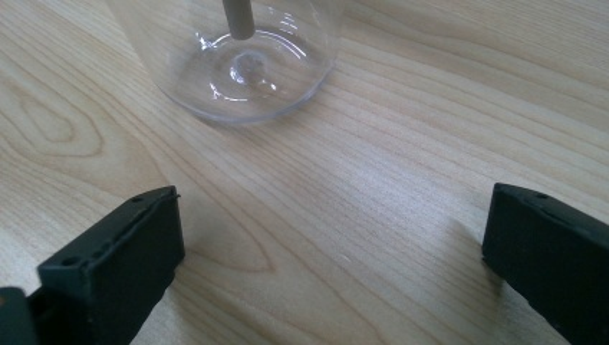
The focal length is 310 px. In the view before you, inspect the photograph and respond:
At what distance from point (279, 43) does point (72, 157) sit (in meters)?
0.094

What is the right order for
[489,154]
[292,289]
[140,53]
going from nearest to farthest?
[292,289] < [489,154] < [140,53]

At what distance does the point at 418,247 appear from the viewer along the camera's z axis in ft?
0.322

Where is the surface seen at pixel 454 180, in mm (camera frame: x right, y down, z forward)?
(53, 2, 109)

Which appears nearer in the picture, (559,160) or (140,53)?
(559,160)

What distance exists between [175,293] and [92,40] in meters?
0.122

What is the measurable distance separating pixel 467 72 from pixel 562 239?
0.293ft

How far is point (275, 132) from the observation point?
0.118 meters

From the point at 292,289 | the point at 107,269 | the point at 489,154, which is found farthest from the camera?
the point at 489,154

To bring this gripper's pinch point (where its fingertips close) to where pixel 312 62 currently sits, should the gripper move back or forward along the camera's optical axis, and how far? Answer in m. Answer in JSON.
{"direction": "forward", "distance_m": 0.021}

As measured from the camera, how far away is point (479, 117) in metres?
0.121

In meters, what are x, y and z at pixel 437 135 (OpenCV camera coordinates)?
(0.051, -0.014, 0.117)

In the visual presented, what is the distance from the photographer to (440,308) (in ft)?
0.296

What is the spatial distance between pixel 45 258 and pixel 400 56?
0.150 m

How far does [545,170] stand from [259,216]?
4.02 inches

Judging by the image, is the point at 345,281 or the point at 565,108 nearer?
the point at 345,281

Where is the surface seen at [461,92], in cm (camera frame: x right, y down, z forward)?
(6.5, -3.3, 12.6)

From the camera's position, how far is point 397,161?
4.41 inches

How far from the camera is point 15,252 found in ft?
0.321

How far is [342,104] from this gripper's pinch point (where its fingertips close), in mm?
38

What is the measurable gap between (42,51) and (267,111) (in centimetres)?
10.7

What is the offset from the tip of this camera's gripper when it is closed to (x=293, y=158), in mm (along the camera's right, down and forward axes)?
(-12, -13, 1)

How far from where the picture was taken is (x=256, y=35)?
14.1cm

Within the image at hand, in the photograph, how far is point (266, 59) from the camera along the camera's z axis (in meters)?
0.134

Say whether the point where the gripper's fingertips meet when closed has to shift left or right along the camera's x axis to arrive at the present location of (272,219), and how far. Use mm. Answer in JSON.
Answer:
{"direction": "left", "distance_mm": 19}

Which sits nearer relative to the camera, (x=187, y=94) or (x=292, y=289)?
(x=292, y=289)

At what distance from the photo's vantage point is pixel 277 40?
0.458 ft
